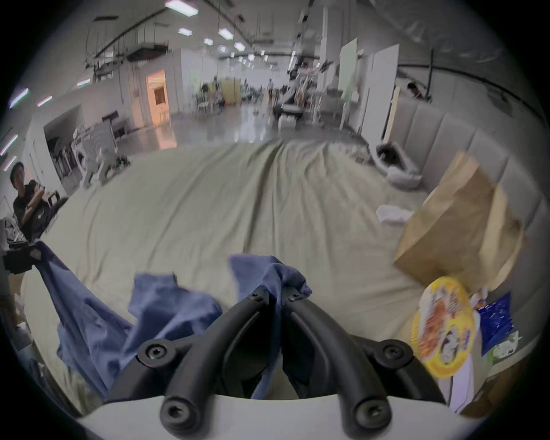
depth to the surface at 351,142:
247.6 cm
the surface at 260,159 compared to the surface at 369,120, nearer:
the surface at 260,159
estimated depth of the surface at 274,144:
68.5 cm
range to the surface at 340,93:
247.0 cm
